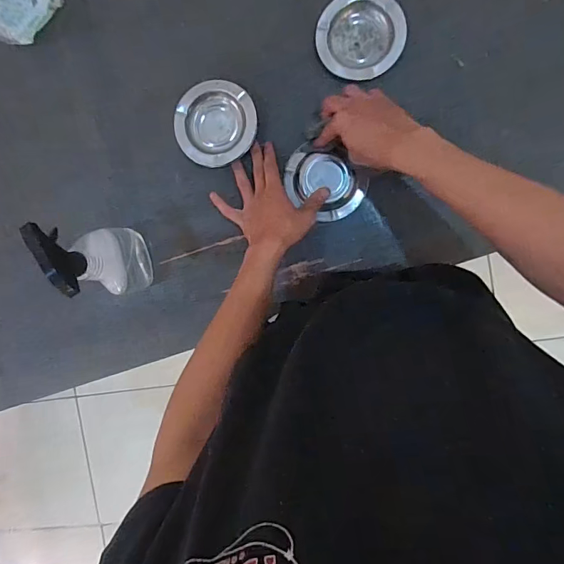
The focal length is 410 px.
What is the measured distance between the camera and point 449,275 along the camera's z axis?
17.67 inches

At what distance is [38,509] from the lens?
5.338ft

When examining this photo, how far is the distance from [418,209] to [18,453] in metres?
1.721

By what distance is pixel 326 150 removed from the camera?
57.9cm

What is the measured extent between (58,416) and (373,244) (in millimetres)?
1618

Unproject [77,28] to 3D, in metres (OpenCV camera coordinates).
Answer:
(-0.314, -0.389, 0.590)

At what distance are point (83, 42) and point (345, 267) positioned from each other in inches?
20.71

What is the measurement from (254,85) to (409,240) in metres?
0.323

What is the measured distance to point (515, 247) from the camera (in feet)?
1.267

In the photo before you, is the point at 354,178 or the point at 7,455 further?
the point at 7,455

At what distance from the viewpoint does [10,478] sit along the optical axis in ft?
4.997

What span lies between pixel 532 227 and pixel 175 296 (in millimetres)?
472

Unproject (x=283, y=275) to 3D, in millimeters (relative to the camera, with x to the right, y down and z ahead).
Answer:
(0, -11, 618)

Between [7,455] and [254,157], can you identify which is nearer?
[254,157]

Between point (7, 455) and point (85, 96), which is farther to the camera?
point (7, 455)

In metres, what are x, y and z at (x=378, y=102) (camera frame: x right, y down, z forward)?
(0.117, -0.222, 0.510)

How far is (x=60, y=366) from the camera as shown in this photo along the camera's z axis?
64.6 centimetres

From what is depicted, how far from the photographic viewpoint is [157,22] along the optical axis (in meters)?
0.607

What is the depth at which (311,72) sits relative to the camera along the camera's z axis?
0.578m

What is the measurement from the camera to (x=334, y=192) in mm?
591

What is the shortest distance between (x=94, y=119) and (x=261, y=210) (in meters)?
0.316
